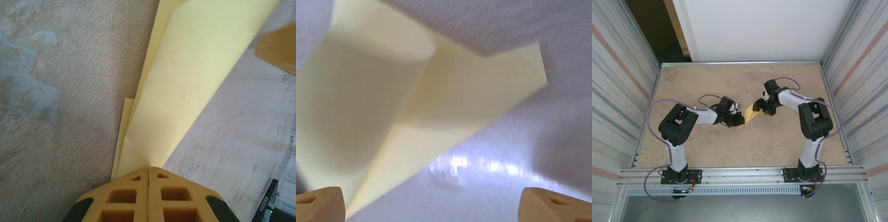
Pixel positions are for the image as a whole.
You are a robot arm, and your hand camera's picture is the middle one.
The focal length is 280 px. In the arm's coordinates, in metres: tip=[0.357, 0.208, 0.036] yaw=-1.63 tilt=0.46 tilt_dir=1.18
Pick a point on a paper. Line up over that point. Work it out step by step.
Paper: pixel (410, 101)
Spot straight below the gripper: (459, 162)
Error right in the image: about -0.021 m
Error up in the image: about 0.025 m
Image right, in the arm's axes = (cos(yaw), sin(yaw)) = (cos(-1.63), sin(-1.63)) = (-0.059, -0.998)
Image up, in the arm's axes = (-sin(yaw), cos(yaw)) = (0.998, -0.059)
Move = error right * image right + error up * image up = -0.021 * (-0.059, -0.998) + 0.025 * (0.998, -0.059) = (0.026, 0.019) m
Goal = tip + move = (0.357, 0.208) + (0.026, 0.019) = (0.383, 0.227) m
Distance to move = sqrt(0.026^2 + 0.019^2) = 0.032 m
Lined up before the move (within 0.02 m)? 0.032 >= 0.02, so no
